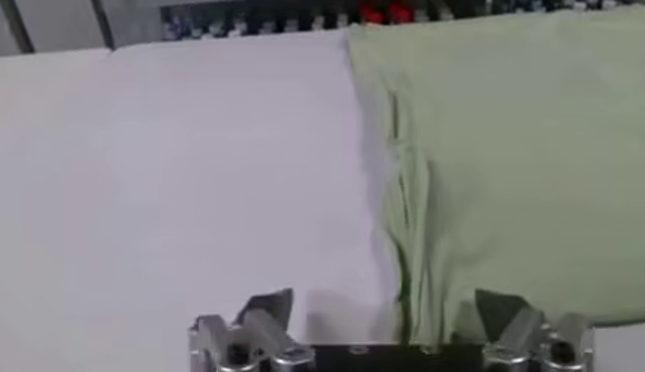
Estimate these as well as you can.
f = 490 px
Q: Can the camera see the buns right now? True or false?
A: False.
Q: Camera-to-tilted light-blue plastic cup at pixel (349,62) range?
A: I don't see any tilted light-blue plastic cup in this image.
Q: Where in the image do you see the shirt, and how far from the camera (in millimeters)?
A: (594,153), 346 mm
